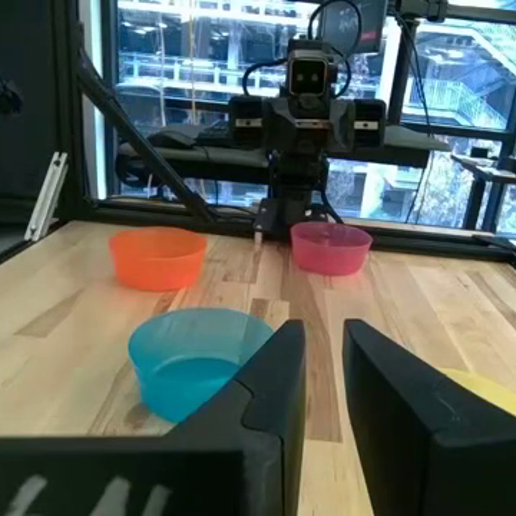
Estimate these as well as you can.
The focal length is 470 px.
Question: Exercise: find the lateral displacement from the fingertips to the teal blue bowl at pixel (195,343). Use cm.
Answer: left 9.0

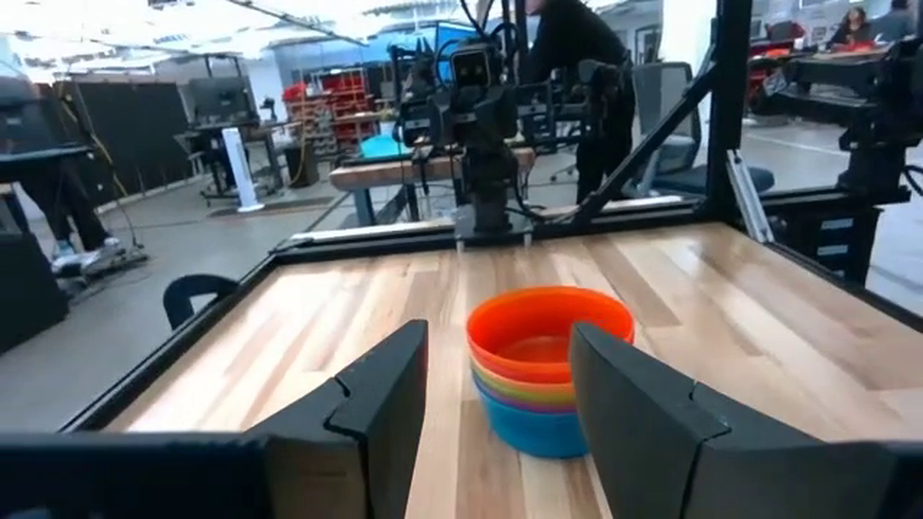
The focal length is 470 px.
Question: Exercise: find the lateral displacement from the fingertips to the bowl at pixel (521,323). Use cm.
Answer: right 3.5

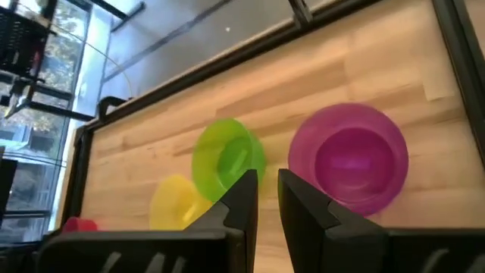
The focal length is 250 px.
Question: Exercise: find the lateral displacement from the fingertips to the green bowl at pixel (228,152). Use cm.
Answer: left 4.2

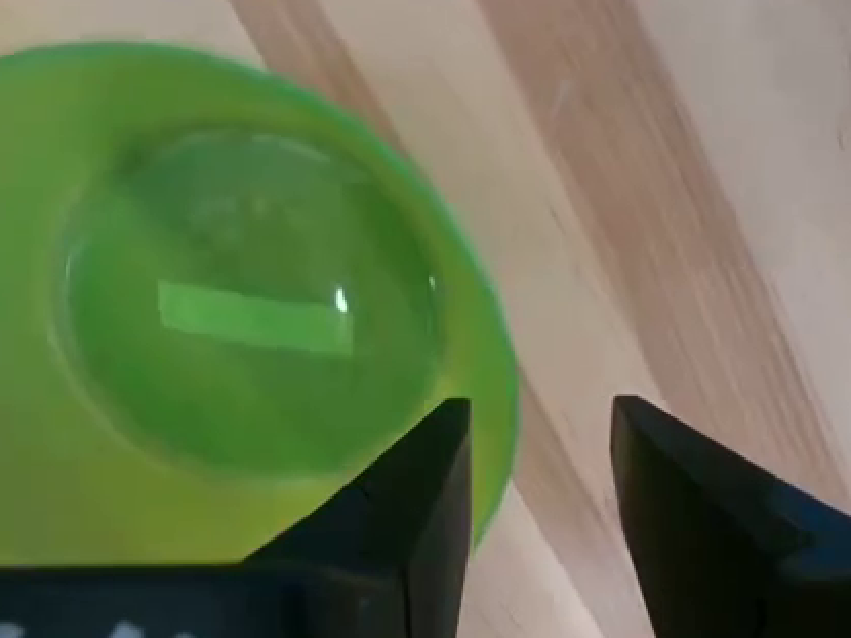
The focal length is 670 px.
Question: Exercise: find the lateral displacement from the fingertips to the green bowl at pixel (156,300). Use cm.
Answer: left 8.9

